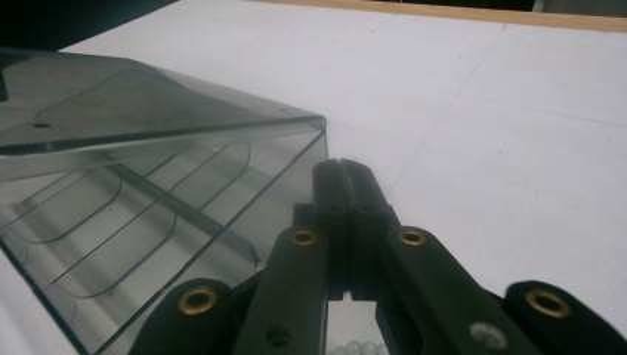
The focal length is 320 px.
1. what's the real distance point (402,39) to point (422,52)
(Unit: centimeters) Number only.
3.6
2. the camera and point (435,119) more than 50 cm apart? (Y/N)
N
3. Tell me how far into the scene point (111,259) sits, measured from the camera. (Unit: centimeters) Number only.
17.0
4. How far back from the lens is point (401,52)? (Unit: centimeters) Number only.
30.4
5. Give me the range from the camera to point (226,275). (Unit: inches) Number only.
6.0
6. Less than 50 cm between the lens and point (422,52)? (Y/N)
Y
